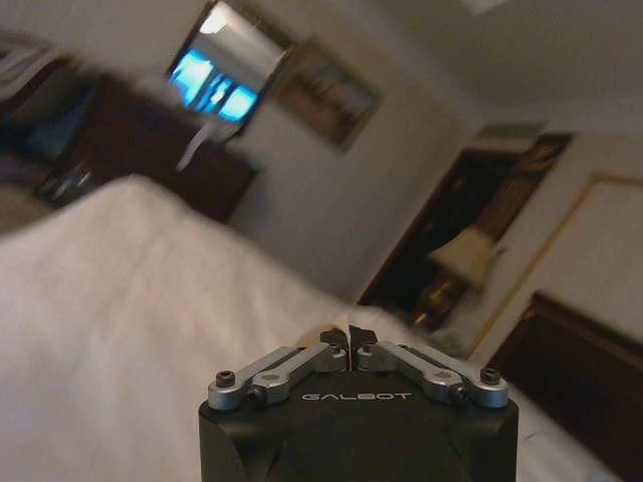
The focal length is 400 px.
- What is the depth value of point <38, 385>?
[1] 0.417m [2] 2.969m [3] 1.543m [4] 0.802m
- 1
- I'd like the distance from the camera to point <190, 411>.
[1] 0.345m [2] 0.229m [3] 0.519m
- 3
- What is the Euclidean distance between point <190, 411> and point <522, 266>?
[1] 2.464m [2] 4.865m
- 1
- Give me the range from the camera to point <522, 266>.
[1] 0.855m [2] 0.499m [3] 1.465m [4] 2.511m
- 4
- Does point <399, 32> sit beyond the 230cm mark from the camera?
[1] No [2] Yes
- 2
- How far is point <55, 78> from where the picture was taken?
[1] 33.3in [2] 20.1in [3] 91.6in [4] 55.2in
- 3
